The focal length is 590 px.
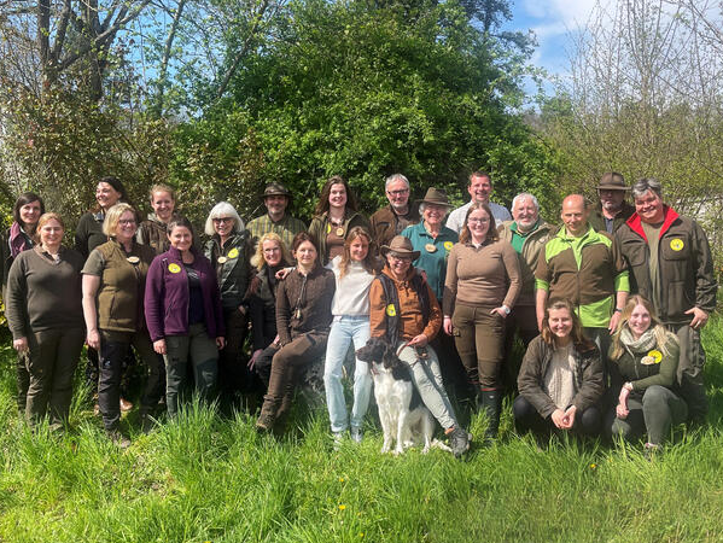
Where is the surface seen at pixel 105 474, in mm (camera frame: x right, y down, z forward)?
(-1883, 1497, 4369)

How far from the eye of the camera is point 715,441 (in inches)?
166

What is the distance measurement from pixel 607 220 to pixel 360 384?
9.17ft

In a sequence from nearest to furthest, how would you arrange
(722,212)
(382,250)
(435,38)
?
(382,250)
(722,212)
(435,38)

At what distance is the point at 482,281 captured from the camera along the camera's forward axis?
4.72 metres

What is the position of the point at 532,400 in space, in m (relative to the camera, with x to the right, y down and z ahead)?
(1.26, 0.94, 4.37)

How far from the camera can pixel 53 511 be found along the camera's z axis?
421cm

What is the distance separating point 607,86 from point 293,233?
650cm

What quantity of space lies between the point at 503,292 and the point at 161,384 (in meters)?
3.01

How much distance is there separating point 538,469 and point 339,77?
646 cm

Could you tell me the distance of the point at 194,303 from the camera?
4.88 meters

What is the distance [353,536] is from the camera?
3.31m

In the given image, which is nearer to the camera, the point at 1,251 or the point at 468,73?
the point at 1,251

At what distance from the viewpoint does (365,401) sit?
470cm

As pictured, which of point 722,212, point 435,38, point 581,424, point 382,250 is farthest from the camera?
point 435,38

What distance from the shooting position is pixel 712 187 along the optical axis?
8154mm

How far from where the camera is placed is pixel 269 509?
3706 millimetres

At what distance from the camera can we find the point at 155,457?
452 centimetres

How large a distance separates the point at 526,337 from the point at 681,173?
14.5ft

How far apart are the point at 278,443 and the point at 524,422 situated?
186 cm

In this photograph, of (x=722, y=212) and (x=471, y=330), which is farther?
(x=722, y=212)

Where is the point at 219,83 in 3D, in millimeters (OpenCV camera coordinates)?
(-2234, -2944, 9246)

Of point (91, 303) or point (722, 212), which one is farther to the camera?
point (722, 212)
